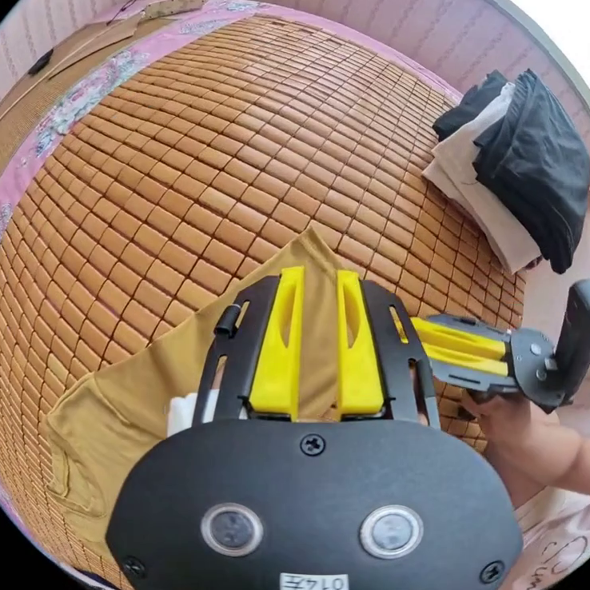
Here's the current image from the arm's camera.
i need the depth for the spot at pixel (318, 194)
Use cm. 24.0 centimeters
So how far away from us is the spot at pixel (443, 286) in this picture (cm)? 24.6 centimeters
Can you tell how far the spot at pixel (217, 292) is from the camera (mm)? 210 millimeters
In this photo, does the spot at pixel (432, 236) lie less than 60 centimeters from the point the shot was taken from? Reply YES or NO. YES
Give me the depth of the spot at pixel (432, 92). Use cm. 32.8 centimeters
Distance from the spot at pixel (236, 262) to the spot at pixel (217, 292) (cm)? 3.4 centimeters
